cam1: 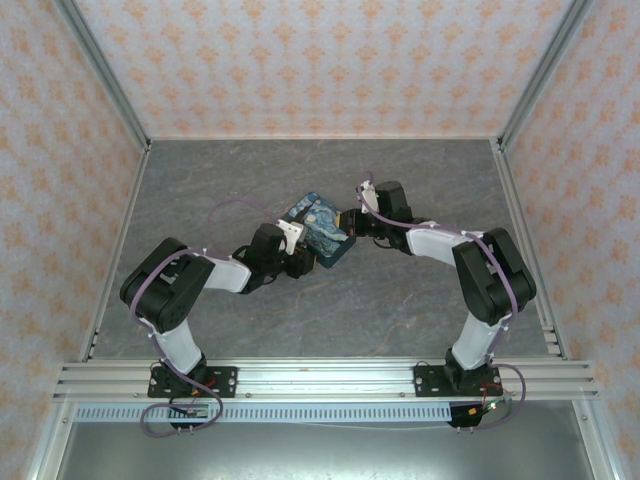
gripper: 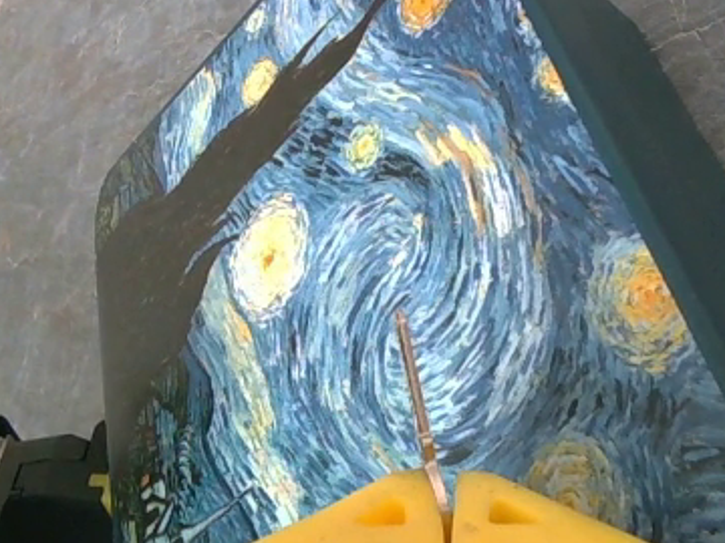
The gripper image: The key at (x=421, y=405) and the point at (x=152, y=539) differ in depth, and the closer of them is the key at (x=421, y=405).
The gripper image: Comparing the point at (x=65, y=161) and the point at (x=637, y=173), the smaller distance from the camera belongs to the point at (x=637, y=173).
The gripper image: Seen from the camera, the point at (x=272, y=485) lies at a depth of 13.5 cm.
